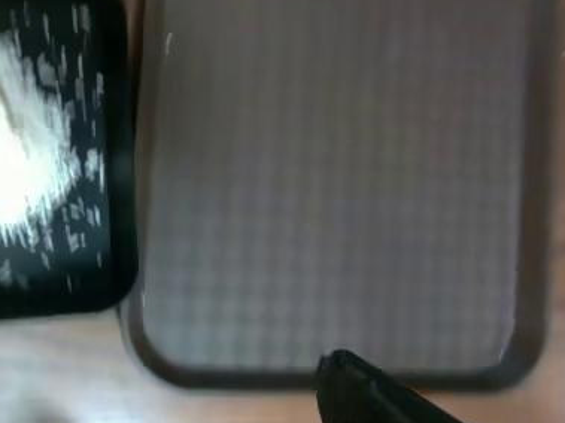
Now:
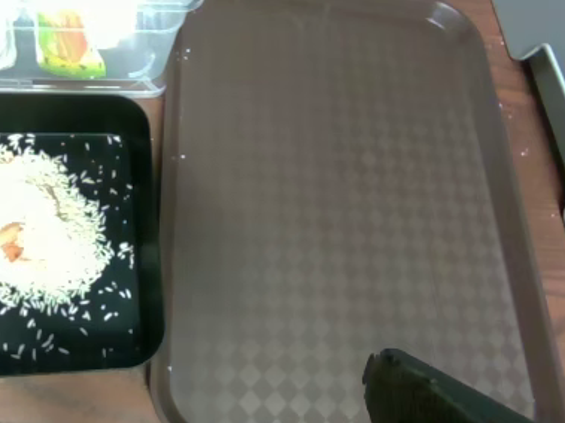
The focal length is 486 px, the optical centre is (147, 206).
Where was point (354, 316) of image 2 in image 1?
[348, 241]
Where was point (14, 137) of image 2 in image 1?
out of view
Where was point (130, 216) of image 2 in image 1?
[100, 119]
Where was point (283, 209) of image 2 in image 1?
[285, 114]
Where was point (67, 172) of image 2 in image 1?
[20, 54]
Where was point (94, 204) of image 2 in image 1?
[55, 100]
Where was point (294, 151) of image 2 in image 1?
[306, 39]
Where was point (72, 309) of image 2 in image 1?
[32, 237]
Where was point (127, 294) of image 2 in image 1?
[95, 215]
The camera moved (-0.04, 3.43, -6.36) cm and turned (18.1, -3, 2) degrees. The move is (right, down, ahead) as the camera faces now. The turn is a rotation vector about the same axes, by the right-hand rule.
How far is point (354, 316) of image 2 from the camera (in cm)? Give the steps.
In image 1: (348, 241)
Lens distortion: small
Without the rotation = (348, 241) rotated by (-18.1, 3, -2) degrees = (399, 399)
Parallax in y = 399 - 316 = 83 px
Pixels from centre = 399 - 206 = 193 px
Depth = (focal length * move down - pixels from centre * move ahead) / parallax = (486 * 3.43 - 193 * (-6.36)) / 83 = (1666.98 - (-1227.48)) / 83 = 2894.46 / 83 = 34.9 cm
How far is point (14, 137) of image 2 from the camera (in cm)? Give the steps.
In image 1: out of view, so can't triangulate
Depth: about 36.3 cm
